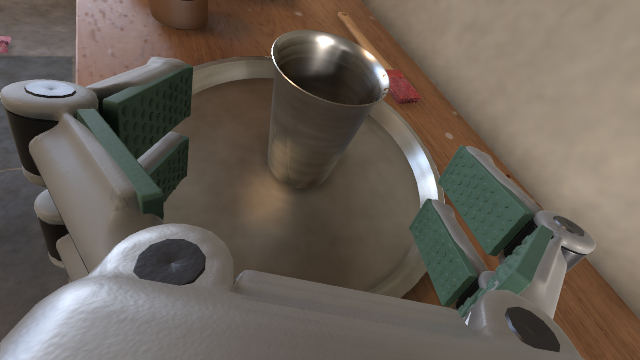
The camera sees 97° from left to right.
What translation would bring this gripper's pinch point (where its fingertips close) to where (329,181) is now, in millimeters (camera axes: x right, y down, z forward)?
(9, 10, 125)

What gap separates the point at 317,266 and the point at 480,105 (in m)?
0.306

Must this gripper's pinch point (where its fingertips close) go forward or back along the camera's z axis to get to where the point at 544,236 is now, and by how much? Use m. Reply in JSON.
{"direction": "back", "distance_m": 0.052}

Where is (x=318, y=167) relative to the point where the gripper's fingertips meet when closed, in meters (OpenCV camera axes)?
(-0.001, 0.000, 0.084)

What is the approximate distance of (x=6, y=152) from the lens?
0.983 m

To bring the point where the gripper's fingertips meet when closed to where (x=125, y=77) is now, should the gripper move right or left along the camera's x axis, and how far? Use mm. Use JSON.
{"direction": "left", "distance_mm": 54}

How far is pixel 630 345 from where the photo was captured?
9.63 inches

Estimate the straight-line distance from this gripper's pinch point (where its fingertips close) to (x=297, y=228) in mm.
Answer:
102

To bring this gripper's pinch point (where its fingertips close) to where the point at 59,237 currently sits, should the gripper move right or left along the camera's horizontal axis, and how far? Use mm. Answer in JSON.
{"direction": "left", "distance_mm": 69}

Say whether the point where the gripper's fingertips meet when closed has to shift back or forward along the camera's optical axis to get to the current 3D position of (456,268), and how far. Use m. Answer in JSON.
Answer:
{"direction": "back", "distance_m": 0.019}

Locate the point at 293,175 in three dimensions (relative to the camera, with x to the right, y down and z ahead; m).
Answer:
(-0.021, -0.003, 0.222)

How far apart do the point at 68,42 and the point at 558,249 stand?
6.265 ft

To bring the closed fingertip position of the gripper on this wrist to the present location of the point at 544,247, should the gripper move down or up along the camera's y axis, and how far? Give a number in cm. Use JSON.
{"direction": "down", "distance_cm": 2.6}

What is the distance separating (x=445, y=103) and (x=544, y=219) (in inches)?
13.70

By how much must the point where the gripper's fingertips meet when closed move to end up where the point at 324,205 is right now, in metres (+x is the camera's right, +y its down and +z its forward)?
(0.004, 0.030, 0.109)

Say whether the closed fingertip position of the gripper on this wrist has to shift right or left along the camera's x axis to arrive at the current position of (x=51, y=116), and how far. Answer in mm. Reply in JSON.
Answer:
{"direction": "left", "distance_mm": 55}

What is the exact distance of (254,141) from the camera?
257 millimetres

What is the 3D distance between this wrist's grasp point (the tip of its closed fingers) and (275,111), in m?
0.076

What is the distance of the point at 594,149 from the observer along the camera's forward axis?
0.902 ft

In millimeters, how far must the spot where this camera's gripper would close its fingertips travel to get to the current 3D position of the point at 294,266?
102
